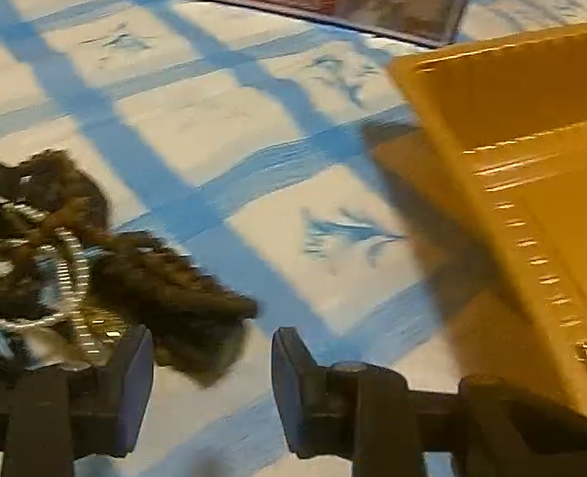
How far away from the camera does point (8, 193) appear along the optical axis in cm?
25.4

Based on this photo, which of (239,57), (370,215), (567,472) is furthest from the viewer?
(239,57)

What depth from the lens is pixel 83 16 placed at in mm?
419

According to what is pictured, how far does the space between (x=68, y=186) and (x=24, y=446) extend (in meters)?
0.21

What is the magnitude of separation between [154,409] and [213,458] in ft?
0.10

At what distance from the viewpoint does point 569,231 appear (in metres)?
0.34

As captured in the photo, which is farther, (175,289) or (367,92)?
(367,92)

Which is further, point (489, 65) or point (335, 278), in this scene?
point (489, 65)

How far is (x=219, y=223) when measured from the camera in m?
0.30

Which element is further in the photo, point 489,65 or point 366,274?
point 489,65

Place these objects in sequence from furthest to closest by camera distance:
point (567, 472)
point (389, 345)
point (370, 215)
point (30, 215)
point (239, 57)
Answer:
point (239, 57) → point (370, 215) → point (389, 345) → point (30, 215) → point (567, 472)

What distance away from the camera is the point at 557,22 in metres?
0.66

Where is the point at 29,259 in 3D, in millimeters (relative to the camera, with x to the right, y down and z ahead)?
(-107, 10, 234)

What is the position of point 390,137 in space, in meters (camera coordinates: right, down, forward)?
(0.063, -0.064, 0.388)

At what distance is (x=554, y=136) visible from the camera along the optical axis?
15.37 inches

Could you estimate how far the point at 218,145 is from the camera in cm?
34.3

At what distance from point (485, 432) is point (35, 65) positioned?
36.9cm

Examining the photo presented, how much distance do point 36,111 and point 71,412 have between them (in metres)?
0.29

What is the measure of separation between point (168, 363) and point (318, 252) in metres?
0.10

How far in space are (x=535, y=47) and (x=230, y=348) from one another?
0.27m

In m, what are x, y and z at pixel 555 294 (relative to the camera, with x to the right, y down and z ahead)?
(0.140, 0.032, 0.306)

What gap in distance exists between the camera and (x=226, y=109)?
0.37 metres

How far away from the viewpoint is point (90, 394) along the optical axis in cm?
9.5
